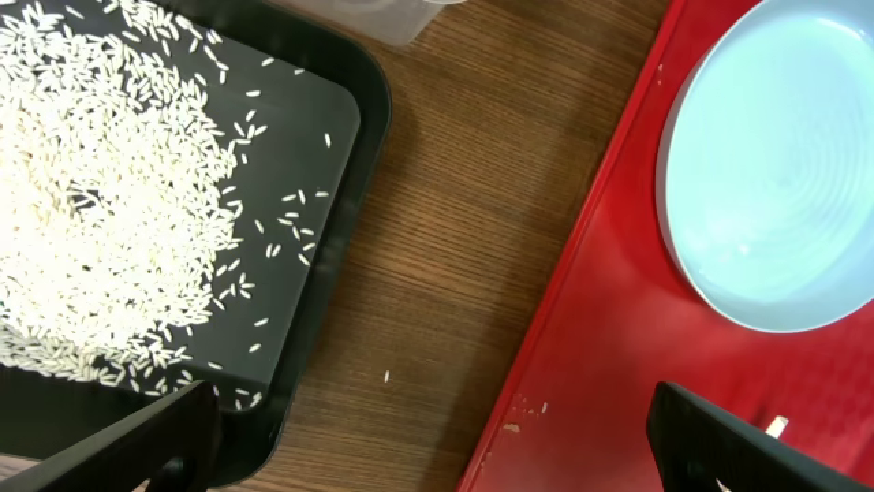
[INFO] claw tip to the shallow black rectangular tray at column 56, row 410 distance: 189 mm
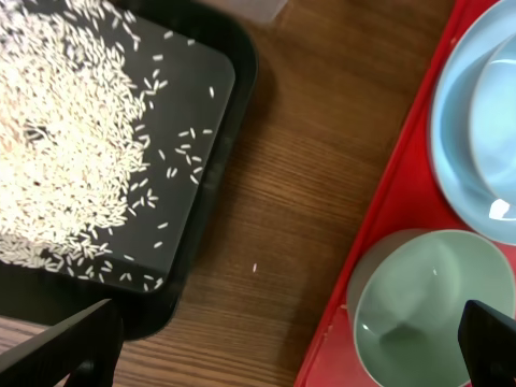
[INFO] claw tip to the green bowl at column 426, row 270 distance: 204 mm
